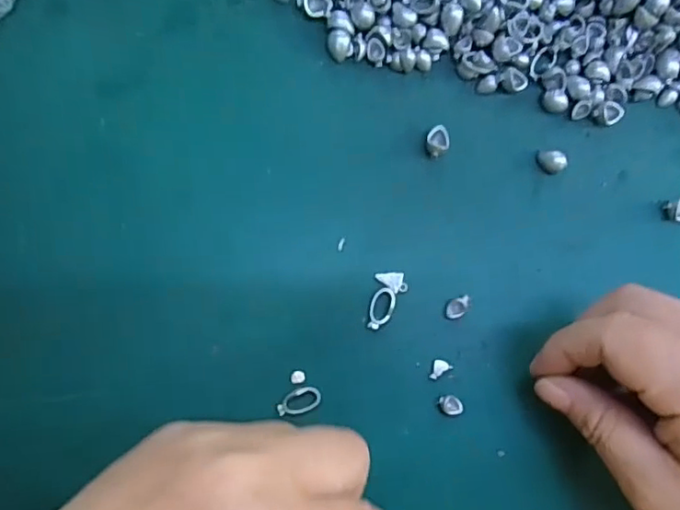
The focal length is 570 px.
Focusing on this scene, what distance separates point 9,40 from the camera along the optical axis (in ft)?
0.806

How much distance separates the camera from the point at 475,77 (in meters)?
0.257

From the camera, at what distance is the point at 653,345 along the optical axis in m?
0.182

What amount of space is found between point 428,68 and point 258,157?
0.274 ft

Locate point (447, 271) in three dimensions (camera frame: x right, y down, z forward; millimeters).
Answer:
(48, 8, 246)

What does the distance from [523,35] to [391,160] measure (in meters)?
0.080

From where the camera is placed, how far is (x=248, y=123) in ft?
0.812

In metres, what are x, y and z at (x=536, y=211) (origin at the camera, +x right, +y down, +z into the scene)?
(0.089, -0.019, 0.252)

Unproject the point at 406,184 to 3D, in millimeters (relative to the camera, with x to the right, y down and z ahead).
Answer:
(30, -29, 249)

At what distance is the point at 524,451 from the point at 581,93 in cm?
16.1

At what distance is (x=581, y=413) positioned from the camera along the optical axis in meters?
0.206

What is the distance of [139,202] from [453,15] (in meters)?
0.153

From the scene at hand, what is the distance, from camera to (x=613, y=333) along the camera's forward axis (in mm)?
189

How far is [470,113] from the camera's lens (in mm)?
256

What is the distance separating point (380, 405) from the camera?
237mm

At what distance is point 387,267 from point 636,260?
0.114 meters

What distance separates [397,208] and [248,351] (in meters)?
0.087

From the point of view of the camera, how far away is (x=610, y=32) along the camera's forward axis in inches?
10.19
